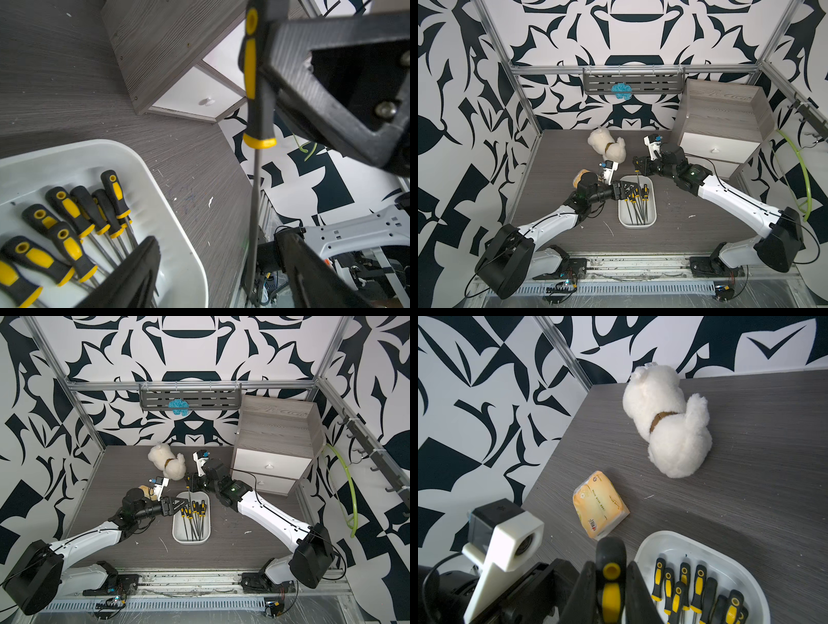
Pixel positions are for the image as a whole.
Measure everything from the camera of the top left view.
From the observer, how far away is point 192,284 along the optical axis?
24.6cm

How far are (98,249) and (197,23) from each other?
33.3 cm

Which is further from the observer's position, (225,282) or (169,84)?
(225,282)

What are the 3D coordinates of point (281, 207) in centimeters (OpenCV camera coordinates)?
(32.3, 20.5, 69.9)

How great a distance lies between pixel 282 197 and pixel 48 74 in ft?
2.449

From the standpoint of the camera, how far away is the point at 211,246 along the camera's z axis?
1.217 ft

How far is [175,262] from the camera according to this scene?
0.846ft

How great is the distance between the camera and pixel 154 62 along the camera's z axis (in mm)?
332

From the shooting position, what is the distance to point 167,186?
35.1cm

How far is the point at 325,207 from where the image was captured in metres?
0.626

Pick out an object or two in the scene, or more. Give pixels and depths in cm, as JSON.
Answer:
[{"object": "file", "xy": [250, 79], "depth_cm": 6.6}]

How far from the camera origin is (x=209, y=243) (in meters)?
0.372

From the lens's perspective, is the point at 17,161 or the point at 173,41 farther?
the point at 173,41

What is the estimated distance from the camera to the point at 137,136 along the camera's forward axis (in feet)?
1.132

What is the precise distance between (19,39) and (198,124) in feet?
1.284

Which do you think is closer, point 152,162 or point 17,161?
point 17,161

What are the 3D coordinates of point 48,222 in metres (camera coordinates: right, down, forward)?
(-0.159, 0.065, 0.192)

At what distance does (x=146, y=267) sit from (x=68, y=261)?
0.171 metres
